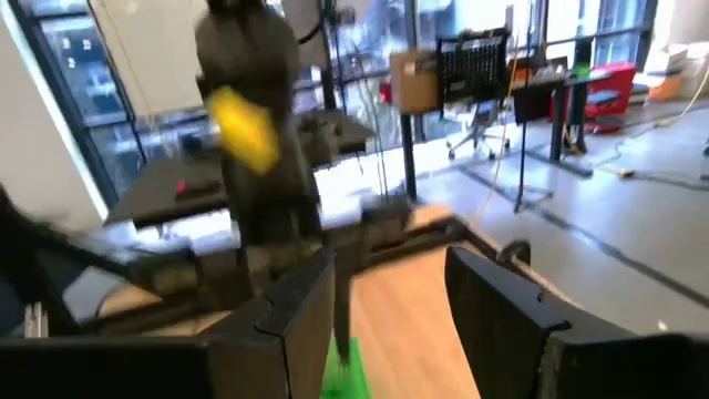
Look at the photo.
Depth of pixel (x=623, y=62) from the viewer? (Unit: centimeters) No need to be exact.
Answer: approximately 383 centimeters
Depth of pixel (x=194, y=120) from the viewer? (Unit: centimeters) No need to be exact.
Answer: approximately 292 centimeters
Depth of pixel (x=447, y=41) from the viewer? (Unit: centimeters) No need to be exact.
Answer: approximately 211 centimeters
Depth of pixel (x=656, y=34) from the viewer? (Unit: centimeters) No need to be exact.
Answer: approximately 409 centimeters
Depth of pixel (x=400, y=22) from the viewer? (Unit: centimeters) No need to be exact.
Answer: approximately 344 centimeters
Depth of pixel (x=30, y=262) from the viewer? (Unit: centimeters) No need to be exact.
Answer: approximately 51 centimeters
